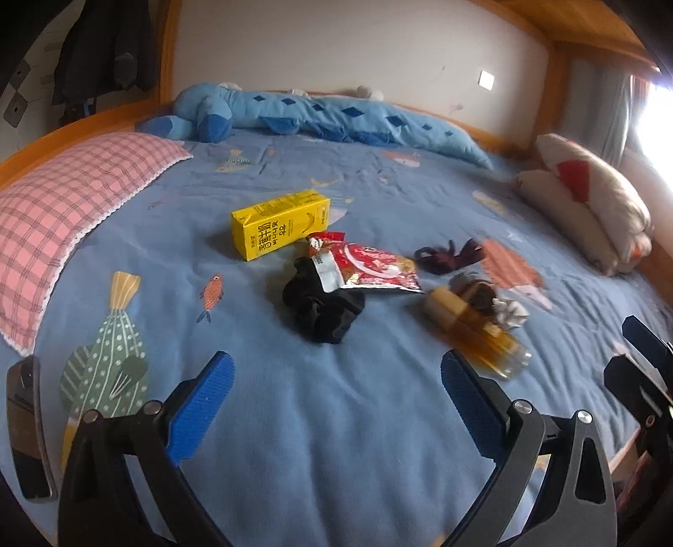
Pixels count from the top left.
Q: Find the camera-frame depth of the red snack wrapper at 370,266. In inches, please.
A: It's about 9.7 in away.
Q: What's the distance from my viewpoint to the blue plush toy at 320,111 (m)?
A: Depth: 0.831 m.
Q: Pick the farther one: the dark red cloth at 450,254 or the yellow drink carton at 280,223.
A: The farther one is the dark red cloth.
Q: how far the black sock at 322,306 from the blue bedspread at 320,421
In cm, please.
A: Roughly 9.0 cm.
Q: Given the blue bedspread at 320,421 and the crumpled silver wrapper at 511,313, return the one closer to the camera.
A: the blue bedspread
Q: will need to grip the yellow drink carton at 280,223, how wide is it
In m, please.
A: 0.058 m, roughly.
